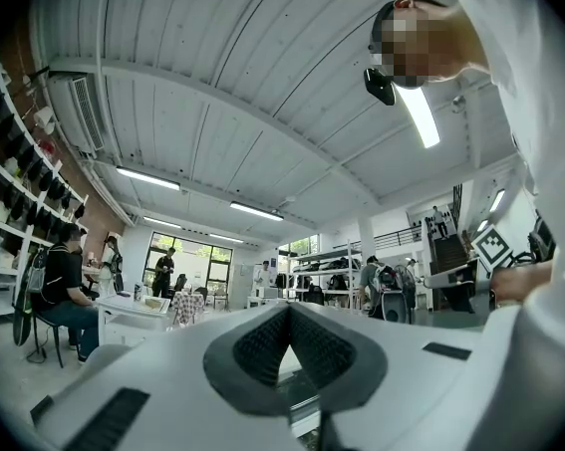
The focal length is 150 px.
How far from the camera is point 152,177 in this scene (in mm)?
2141

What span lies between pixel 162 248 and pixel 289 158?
5.884 meters

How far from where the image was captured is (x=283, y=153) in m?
2.154

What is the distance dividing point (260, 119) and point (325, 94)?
766 mm

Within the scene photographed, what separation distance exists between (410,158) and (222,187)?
3.545 m

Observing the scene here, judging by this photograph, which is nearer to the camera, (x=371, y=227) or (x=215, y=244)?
(x=371, y=227)

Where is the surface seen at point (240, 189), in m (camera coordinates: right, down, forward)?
(-0.891, -0.764, 3.098)

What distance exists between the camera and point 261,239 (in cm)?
524.9

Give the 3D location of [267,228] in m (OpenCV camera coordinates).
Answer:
(-0.504, 0.101, 5.023)

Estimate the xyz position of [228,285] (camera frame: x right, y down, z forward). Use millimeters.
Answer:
(-1945, 2154, 5056)

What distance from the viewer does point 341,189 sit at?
286.1 cm

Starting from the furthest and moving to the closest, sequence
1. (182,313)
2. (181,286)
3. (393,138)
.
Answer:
(181,286)
(182,313)
(393,138)

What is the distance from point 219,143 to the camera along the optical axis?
79.08 inches

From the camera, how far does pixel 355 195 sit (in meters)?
2.990

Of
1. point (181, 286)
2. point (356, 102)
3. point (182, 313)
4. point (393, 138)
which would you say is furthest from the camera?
point (181, 286)

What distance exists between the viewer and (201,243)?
5184mm

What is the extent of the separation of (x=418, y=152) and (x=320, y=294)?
312.0cm

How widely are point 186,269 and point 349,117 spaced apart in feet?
19.929

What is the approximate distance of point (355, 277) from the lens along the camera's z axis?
2.957 metres

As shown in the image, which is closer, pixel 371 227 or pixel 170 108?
pixel 170 108

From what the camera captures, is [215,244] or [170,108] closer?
[170,108]

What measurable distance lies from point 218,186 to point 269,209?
132.4 cm

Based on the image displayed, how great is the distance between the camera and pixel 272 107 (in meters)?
1.483
